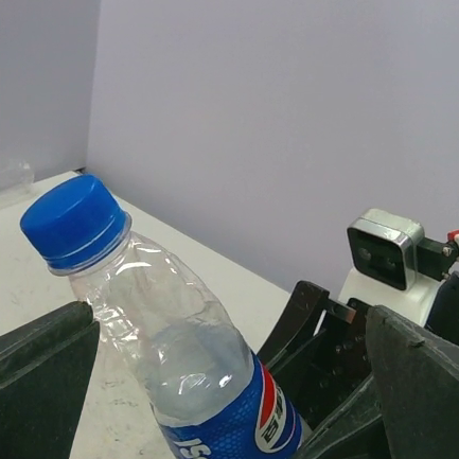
Q: Hmm, which would you say is smaller in real life, the blue-labelled bottle or the round blue cap @ <73, 223>?
A: round blue cap
Q: On the image's horizontal axis, does the blue-labelled bottle fall left or right of the round blue cap @ <73, 223>?
A: right
Q: Is the round blue cap @ <73, 223> down or up from the blue-labelled bottle as it appears in the image?
A: up
